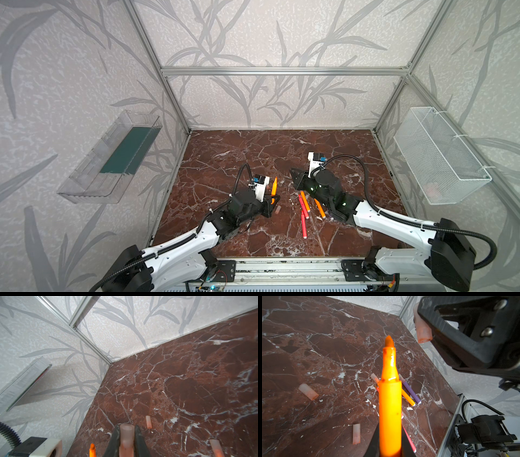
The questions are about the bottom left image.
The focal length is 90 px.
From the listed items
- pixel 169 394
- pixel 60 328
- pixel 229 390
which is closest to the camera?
pixel 229 390

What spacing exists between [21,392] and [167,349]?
27.39 inches

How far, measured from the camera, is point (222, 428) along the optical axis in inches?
8.07

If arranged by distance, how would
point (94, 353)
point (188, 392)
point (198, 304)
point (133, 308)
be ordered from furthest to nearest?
point (94, 353) > point (133, 308) > point (198, 304) > point (188, 392)

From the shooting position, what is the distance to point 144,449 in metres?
0.061

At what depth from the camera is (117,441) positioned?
0.222ft

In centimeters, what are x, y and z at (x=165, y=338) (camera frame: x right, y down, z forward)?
(22.4, -20.6, 51.2)

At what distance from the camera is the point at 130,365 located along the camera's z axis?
592 millimetres

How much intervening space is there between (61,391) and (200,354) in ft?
2.473

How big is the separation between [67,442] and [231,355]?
2.878ft

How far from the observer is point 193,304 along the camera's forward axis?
0.369m

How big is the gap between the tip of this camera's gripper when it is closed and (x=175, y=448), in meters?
0.231

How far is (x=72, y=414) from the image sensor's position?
61.6 cm

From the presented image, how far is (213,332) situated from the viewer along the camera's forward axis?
0.345 meters

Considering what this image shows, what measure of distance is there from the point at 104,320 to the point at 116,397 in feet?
1.434

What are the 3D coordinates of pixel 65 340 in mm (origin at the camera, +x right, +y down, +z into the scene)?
(-417, -243, 634)

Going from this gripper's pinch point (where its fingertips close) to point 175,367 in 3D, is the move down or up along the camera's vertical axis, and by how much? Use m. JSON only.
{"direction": "up", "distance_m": 0.089}

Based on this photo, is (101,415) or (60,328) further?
(60,328)

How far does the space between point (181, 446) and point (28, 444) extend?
306 millimetres

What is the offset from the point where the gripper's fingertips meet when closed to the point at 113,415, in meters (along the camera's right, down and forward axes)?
(-0.060, 0.126, 0.355)

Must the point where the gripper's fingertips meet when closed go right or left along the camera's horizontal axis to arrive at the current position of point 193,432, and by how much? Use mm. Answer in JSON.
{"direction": "right", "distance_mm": 175}

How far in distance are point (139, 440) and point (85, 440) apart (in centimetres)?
54.0

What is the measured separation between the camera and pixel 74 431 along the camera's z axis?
0.611m

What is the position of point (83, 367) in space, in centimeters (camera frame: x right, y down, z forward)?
(-32.6, -6.8, 70.3)

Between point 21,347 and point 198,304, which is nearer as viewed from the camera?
point 198,304

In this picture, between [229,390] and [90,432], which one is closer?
[229,390]

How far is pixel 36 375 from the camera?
0.429m
